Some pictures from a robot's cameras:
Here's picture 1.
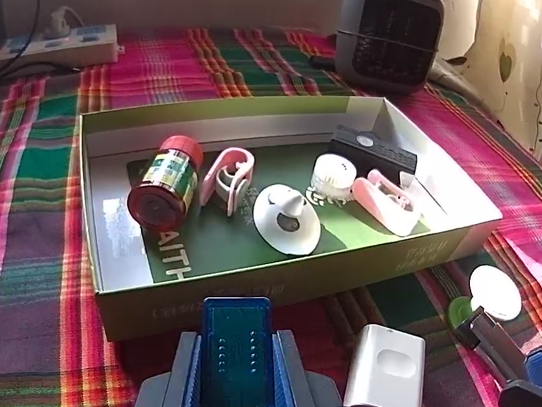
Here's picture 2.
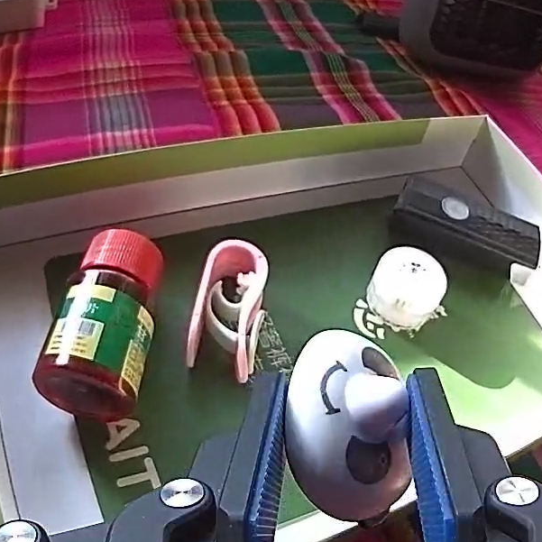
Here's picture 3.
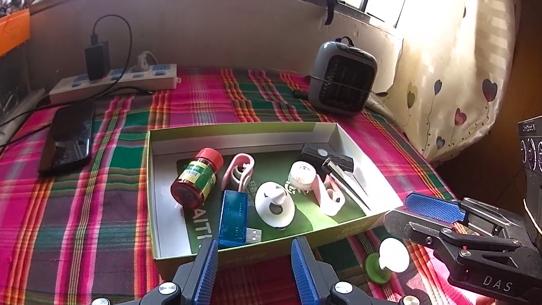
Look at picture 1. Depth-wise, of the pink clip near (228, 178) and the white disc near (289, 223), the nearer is the white disc.
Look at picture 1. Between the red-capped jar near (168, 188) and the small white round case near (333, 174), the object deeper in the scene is the small white round case.
